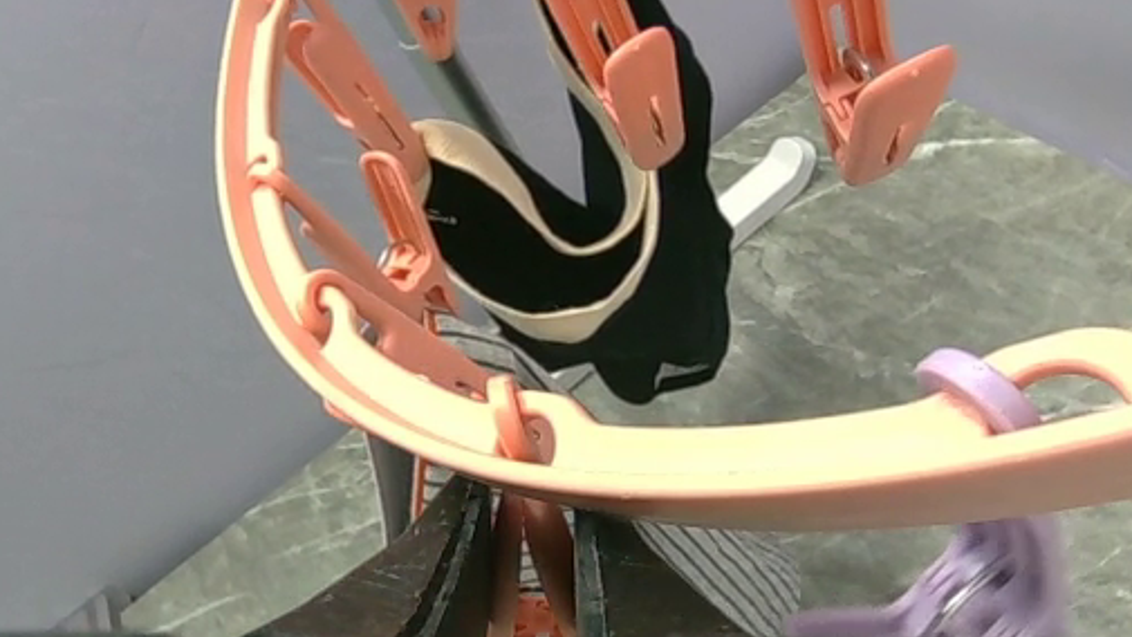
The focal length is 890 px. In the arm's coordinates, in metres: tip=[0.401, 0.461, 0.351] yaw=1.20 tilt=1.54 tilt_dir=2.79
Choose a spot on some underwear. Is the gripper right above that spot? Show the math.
Underwear: at (610, 281)
Going straight down, the gripper lands at: (535, 486)
Offset right in the image ≈ -0.014 m (as if seen from straight overhead; perspective puts the point's pixel right of the landing spot)
Offset up in the image ≈ 0.120 m
Image right, in the arm's axes = (cos(yaw), sin(yaw)) = (cos(1.20), sin(1.20)) = (0.362, 0.932)
Image up, in the arm's axes = (-sin(yaw), cos(yaw)) = (-0.932, 0.362)
Move = offset right × image right + offset up × image up = -0.014 × (0.362, 0.932) + 0.120 × (-0.932, 0.362) = (-0.117, 0.030) m
New position = tip + move = (0.401, 0.461) + (-0.117, 0.030) = (0.284, 0.491) m
Length of the move = √((-0.117)² + 0.030²) = 0.121 m
Lined up (within 0.02 m)? 0.121 ≥ 0.02, so no
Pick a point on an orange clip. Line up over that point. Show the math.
Orange clip: at (879, 102)
Going straight down, the gripper lands at: (535, 486)
Offset right in the image ≈ 0.070 m
Offset up in the image ≈ 0.059 m
Image right, in the arm's axes = (cos(yaw), sin(yaw)) = (cos(1.20), sin(1.20)) = (0.362, 0.932)
Image up, in the arm's axes = (-sin(yaw), cos(yaw)) = (-0.932, 0.362)
Move = offset right × image right + offset up × image up = 0.070 × (0.362, 0.932) + 0.059 × (-0.932, 0.362) = (-0.030, 0.087) m
New position = tip + move = (0.401, 0.461) + (-0.030, 0.087) = (0.371, 0.548) m
Length of the move = √((-0.030)² + 0.087²) = 0.092 m
Lined up before moving (within 0.02 m)? 0.092 ≥ 0.02, so no
